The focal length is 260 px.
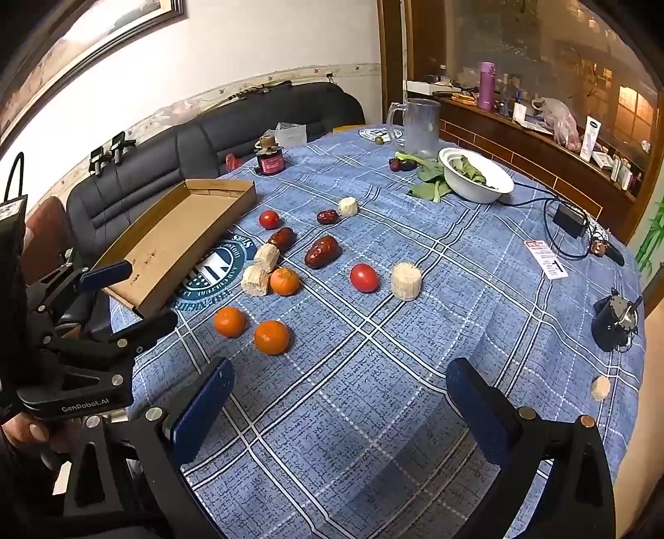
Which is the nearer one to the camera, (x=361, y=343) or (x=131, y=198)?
(x=361, y=343)

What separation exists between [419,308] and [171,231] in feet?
1.436

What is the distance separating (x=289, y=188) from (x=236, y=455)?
441 millimetres

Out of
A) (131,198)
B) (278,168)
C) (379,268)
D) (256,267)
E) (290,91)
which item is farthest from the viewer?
(290,91)

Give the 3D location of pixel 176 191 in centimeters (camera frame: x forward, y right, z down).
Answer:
(44.7, -35.4, -20.4)

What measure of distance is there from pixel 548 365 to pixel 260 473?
0.304m

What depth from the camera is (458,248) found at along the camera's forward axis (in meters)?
0.323

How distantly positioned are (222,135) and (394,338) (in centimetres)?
130.4

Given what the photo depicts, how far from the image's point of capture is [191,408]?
6.8 centimetres

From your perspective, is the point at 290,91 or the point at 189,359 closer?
the point at 189,359

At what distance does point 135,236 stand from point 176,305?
23.1 cm

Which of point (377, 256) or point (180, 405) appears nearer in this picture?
point (180, 405)

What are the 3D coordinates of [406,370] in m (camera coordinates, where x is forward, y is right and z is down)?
(0.224, 0.064, 0.080)

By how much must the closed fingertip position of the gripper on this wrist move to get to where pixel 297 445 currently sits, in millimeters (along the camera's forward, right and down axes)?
(54, -36, 98)

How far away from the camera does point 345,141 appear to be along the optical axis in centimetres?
60.7

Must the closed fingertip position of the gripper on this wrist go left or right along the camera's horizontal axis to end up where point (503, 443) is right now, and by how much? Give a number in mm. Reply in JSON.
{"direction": "right", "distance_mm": 50}

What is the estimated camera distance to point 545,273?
28.4cm

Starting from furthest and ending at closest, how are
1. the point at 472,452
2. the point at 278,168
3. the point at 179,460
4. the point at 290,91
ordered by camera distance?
the point at 290,91, the point at 278,168, the point at 472,452, the point at 179,460

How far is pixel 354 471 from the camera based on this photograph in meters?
0.166

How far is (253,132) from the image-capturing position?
1094 mm

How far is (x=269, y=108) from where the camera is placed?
1075mm

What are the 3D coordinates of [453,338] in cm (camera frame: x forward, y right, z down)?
(23.9, 11.7, 5.4)

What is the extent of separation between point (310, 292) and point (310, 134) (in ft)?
4.107

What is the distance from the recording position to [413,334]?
249 millimetres

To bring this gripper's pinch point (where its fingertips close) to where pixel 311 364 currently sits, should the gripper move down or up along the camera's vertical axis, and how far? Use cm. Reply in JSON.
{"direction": "down", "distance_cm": 3.9}

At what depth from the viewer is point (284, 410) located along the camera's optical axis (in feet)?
0.670

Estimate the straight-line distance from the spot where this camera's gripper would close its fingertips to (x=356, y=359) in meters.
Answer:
0.113
